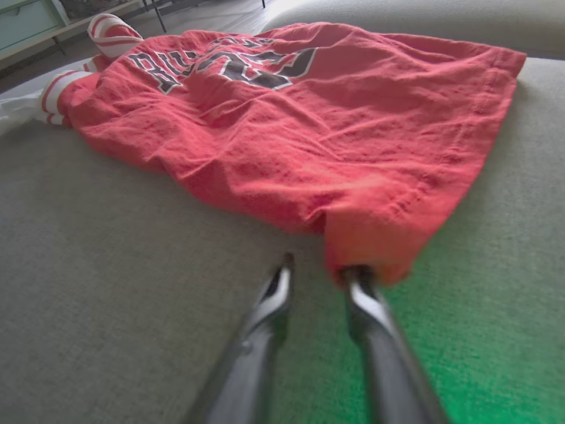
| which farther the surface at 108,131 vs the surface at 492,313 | The surface at 108,131. |
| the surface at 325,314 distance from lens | 11.5 centimeters. |
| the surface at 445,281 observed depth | 11.0 centimeters. |
